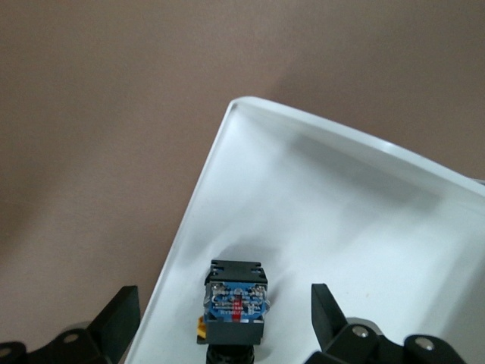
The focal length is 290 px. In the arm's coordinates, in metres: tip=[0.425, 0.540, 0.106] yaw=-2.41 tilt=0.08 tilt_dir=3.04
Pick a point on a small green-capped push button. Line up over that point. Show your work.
Small green-capped push button: pixel (236, 308)
Spot straight below the gripper: (225, 290)
Error right in the image ≈ 0.006 m
Error up in the image ≈ -0.008 m
Image right, in the arm's axes = (cos(yaw), sin(yaw)) = (cos(-2.41), sin(-2.41)) = (-0.744, -0.668)
Image up, in the arm's axes = (-sin(yaw), cos(yaw)) = (0.668, -0.744)
Move = error right × image right + error up × image up = 0.006 × (-0.744, -0.668) + (-0.008) × (0.668, -0.744) = (-0.010, 0.002) m
New position = tip + move = (0.425, 0.540) + (-0.010, 0.002) = (0.415, 0.542) m
Distance to move = √((-0.010)² + 0.002²) = 0.010 m
Lined up to begin with (within 0.02 m)? 0.010 < 0.02, so yes
